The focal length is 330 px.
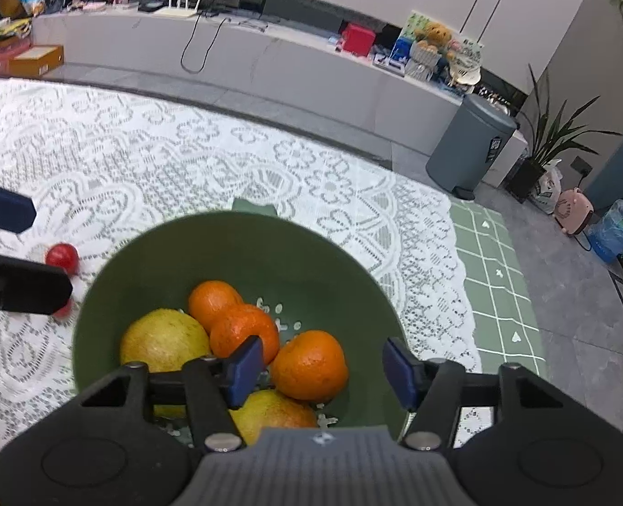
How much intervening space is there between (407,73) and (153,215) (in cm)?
142.9

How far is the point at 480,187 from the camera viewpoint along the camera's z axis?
1.505 metres

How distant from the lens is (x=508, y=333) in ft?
1.138

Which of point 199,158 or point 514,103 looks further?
point 514,103

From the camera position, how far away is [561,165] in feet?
5.294

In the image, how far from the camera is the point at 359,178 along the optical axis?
0.457 metres

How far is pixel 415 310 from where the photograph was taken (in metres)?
0.331

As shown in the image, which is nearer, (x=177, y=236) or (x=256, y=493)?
(x=256, y=493)

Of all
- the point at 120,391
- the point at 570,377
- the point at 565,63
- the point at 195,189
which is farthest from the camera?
the point at 565,63

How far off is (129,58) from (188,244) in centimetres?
167.5

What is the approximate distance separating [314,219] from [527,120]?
1700 mm

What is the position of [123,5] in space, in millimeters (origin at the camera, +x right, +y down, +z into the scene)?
(-1027, -1347, 1266)

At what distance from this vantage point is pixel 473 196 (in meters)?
1.352

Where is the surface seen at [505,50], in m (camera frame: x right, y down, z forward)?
(0.945, -1.015, 1.267)

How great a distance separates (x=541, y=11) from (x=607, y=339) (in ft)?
5.264

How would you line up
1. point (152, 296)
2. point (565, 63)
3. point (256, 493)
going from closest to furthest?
point (256, 493) → point (152, 296) → point (565, 63)

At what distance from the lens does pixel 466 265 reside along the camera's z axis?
404 mm

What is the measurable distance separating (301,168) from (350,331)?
0.258m

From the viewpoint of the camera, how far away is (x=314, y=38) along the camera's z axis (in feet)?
4.457

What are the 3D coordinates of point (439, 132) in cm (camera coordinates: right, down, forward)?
(58.1, -55.4, 142.1)

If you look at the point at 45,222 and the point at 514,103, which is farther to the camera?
the point at 514,103

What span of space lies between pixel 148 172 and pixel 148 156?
3.5 cm

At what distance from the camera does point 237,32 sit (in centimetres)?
122.2
